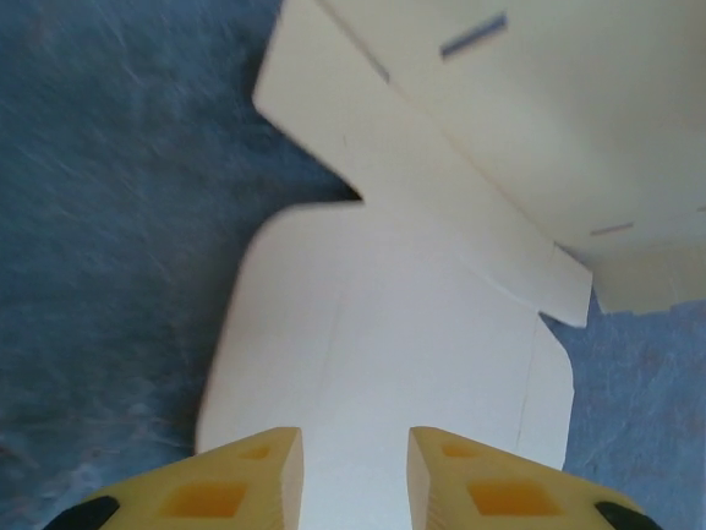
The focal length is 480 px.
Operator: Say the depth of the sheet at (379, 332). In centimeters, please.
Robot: It's about 16.2 cm away.
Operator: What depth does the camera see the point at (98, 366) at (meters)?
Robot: Close to 0.101 m.
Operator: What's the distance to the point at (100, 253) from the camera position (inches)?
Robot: It's about 4.0 in away.
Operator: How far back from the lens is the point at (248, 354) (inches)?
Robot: Around 5.0 in.
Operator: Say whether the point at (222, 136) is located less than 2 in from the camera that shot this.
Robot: No
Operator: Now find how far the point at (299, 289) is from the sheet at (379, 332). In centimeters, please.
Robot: About 3.7 cm, straight-line.
